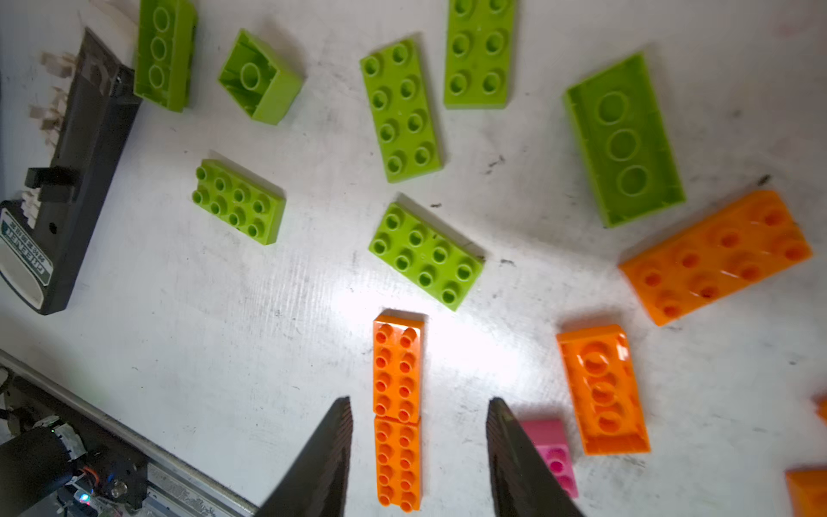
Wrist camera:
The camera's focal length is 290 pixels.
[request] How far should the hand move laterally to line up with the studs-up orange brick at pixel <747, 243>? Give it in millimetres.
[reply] right: 144 mm
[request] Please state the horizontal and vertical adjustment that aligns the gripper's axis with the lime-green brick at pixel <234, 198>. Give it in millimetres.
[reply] left: 122 mm, up: 34 mm
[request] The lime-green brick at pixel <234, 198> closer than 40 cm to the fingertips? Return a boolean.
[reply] true
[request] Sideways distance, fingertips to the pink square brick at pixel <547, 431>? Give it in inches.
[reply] right: 2.9 in
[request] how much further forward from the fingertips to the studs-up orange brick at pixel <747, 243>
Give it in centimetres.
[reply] ~5.5 cm
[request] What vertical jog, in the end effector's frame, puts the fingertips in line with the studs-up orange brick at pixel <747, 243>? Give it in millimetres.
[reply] up: 34 mm
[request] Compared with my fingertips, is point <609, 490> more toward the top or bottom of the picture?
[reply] bottom
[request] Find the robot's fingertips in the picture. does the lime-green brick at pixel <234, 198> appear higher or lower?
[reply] higher
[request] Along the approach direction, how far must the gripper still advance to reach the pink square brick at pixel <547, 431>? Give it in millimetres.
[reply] ~45 mm
